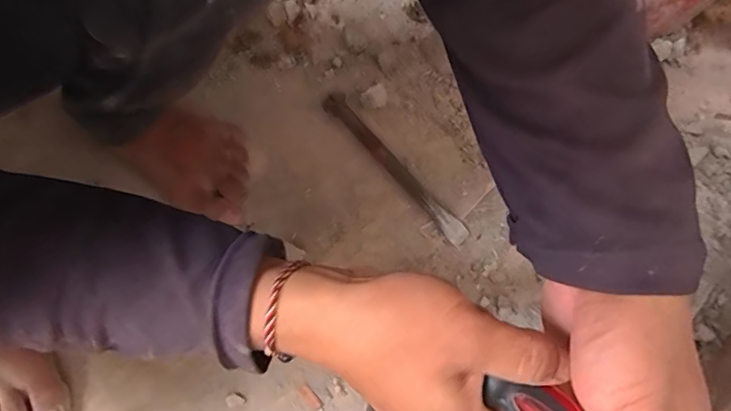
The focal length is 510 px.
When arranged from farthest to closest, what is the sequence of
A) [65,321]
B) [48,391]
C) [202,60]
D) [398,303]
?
1. [48,391]
2. [202,60]
3. [65,321]
4. [398,303]

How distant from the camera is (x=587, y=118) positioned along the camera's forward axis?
0.703 ft

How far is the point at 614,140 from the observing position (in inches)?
8.34

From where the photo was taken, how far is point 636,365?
0.20m

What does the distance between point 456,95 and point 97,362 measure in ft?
1.46

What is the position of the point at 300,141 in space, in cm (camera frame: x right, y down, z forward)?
(-7.0, -6.9, 54.6)

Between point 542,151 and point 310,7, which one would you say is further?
point 310,7

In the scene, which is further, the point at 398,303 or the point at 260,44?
the point at 260,44

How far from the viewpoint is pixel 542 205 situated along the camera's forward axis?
0.771 ft

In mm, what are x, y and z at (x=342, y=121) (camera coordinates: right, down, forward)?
(-25, -91, 548)

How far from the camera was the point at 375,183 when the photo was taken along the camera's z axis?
52.7 centimetres

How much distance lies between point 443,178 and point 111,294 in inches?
14.55

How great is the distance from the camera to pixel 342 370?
0.22 meters

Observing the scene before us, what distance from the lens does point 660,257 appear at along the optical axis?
0.664 feet

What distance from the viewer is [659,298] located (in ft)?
0.66

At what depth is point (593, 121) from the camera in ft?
0.70

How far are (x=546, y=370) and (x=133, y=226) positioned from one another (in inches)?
8.17

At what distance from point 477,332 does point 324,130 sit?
0.38 metres

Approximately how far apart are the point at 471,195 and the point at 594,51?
0.32m

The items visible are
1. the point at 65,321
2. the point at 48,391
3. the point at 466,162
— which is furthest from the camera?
the point at 466,162

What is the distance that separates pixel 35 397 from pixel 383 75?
0.45m

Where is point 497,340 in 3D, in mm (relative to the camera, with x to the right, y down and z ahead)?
(55, 56, 211)
